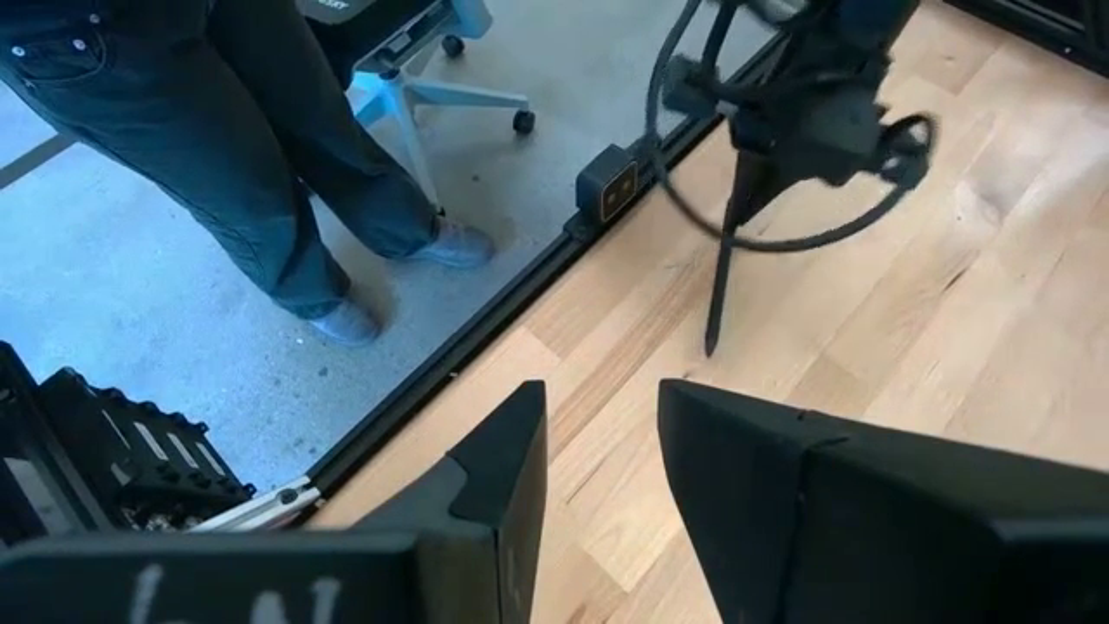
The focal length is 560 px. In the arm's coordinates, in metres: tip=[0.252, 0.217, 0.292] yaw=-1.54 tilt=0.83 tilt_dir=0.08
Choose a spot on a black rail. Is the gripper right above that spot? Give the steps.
Black rail: pixel (505, 297)
Where the gripper would land: (590, 540)
Error right in the picture ≈ -0.064 m
Error up in the picture ≈ 0.181 m
Picture right, in the arm's axes = (cos(yaw), sin(yaw)) = (cos(-1.54), sin(-1.54)) = (0.031, -1.000)
Picture up, in the arm's axes = (-sin(yaw), cos(yaw)) = (1.000, 0.031)
Move = error right * picture right + error up * picture up = -0.064 * (0.031, -1.000) + 0.181 * (1.000, 0.031) = (0.179, 0.070) m
New position = tip + move = (0.252, 0.217) + (0.179, 0.070) = (0.431, 0.287) m
Distance to move = sqrt(0.179^2 + 0.070^2) = 0.192 m
Lined up (within 0.02 m)? 0.192 >= 0.02, so no
